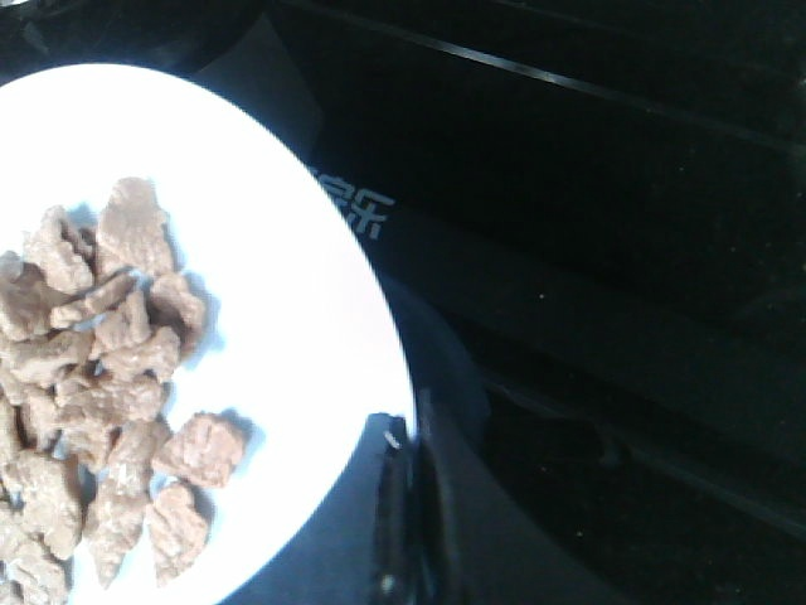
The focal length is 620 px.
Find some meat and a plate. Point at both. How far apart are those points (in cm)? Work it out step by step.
Meat: at (203, 454), depth ≈ 13.7 cm
Plate: at (300, 356), depth ≈ 13.2 cm
Difference in the image plane ≈ 3.1 cm
Depth difference = 13.7 - 13.2 = 0.5 cm
Total distance = √(difference in the image plane² + depth difference²) = √(3.1² + 0.5²) = 3.1 cm
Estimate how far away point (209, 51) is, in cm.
24.2
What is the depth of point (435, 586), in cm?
8.1
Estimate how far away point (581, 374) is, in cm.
18.2
